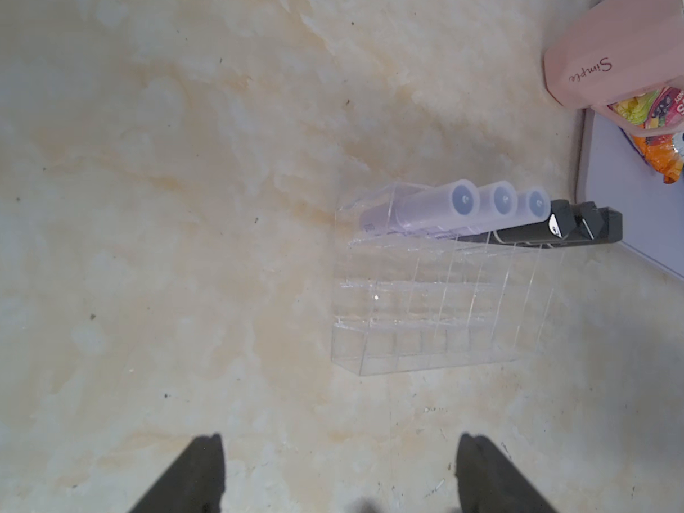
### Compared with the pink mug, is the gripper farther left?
Yes.

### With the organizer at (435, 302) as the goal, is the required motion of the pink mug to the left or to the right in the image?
Left.

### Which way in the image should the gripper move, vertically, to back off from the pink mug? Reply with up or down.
Down.

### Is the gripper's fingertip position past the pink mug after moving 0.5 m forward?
Yes.

